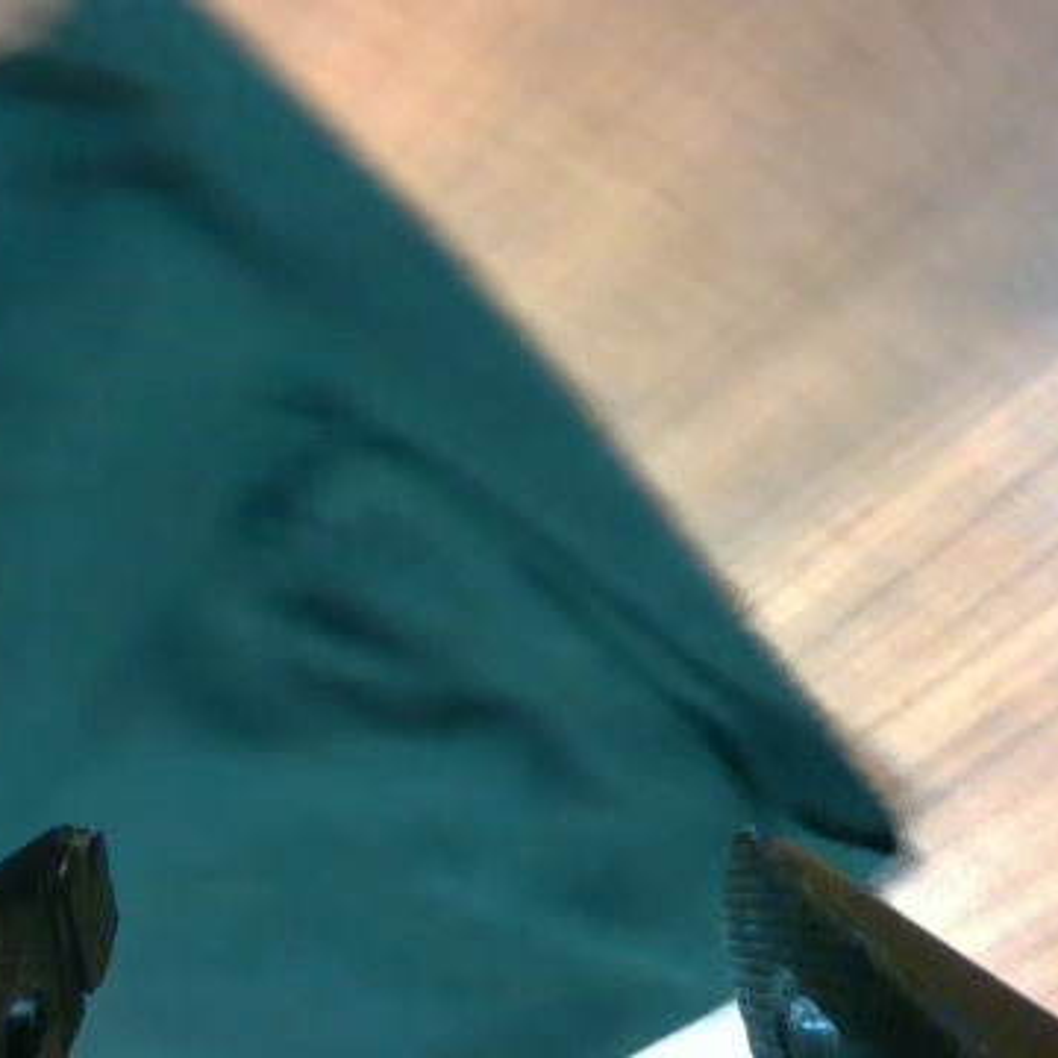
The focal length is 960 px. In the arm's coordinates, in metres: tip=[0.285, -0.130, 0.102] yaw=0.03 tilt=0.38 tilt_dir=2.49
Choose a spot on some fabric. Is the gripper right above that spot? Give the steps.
Fabric: pixel (186, 562)
Spot straight below the gripper: (580, 591)
Offset right in the picture: about -0.096 m
Offset up in the picture: about -0.001 m
Picture right, in the arm's axes = (cos(yaw), sin(yaw)) = (cos(0.03), sin(0.03)) = (1.000, 0.030)
Picture up, in the arm's axes = (-sin(yaw), cos(yaw)) = (-0.030, 1.000)
Move = offset right * picture right + offset up * picture up = -0.096 * (1.000, 0.030) + (-0.001) * (-0.030, 1.000) = (-0.096, -0.004) m
New position = tip + move = (0.285, -0.130) + (-0.096, -0.004) = (0.189, -0.134) m
Length of the move = sqrt((-0.096)^2 + (-0.004)^2) = 0.096 m
Lined up (within 0.02 m)? 0.096 >= 0.02, so no
